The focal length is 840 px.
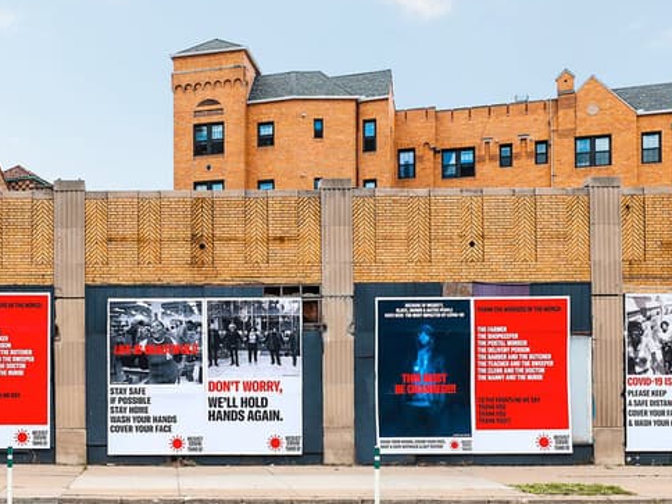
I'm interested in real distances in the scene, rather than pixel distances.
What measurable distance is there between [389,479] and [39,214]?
10.3 m

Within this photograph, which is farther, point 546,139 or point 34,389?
point 546,139

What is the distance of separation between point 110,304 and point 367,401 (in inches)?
259

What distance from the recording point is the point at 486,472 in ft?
62.4

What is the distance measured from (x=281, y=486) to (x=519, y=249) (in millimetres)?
8192

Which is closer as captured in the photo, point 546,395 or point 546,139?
point 546,395

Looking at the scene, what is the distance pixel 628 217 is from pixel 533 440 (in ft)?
19.4

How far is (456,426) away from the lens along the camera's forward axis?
19.9m

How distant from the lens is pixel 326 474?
1853 cm

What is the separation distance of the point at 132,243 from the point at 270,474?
21.0ft

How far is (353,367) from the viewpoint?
65.5 feet

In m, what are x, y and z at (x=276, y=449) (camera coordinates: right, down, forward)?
(-1.41, 4.69, 19.72)

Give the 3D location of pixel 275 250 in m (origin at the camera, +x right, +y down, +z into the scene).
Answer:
(-1.47, -0.03, 20.29)

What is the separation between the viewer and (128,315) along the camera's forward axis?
20.0 metres

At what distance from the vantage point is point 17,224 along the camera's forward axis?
20.0m

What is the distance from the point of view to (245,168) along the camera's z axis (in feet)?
146

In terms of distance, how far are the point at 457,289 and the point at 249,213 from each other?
538 cm

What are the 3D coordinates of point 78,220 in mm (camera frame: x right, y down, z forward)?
(-6180, -762, 20058)

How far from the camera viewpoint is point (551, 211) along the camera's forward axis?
2041cm

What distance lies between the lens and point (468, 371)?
20.1 metres
